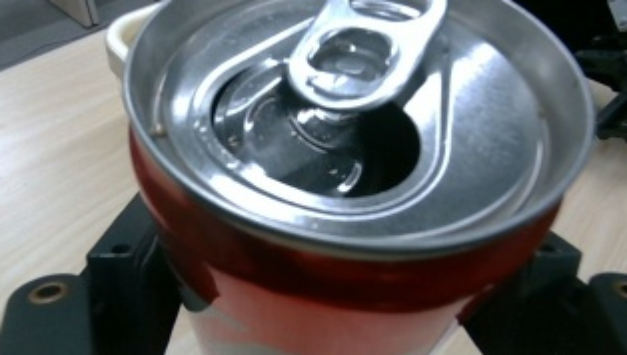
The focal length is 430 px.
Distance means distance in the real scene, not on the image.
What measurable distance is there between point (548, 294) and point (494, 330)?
0.012 meters

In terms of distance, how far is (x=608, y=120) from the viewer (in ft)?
1.255

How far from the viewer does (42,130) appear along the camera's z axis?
38.0cm

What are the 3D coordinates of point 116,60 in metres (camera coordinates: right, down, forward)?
(-0.102, -0.060, 0.216)

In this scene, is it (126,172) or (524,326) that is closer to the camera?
(524,326)

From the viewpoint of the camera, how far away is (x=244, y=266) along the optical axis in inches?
2.17

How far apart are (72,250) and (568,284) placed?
31.9cm

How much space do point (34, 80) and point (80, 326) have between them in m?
0.466

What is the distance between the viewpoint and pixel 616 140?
452 mm

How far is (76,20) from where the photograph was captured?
1668 millimetres

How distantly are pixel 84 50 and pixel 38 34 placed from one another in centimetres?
144.5

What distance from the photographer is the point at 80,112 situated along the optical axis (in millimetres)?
401

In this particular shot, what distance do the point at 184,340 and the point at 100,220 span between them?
0.121m

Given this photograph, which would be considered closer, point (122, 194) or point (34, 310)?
point (34, 310)

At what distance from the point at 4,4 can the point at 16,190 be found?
74.44 inches

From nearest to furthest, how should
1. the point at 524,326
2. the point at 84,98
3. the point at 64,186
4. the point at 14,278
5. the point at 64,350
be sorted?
1. the point at 64,350
2. the point at 524,326
3. the point at 14,278
4. the point at 64,186
5. the point at 84,98

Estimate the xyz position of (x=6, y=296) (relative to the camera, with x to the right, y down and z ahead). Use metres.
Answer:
(-0.207, 0.080, 0.275)

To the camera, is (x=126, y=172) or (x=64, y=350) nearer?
(x=64, y=350)

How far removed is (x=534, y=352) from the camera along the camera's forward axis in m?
0.078

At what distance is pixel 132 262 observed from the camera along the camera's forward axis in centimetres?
6.8

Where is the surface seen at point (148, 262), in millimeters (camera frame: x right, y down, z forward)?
(-28, 14, 71)

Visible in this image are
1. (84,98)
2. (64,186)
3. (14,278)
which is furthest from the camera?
(84,98)

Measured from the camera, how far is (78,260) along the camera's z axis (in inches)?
11.75
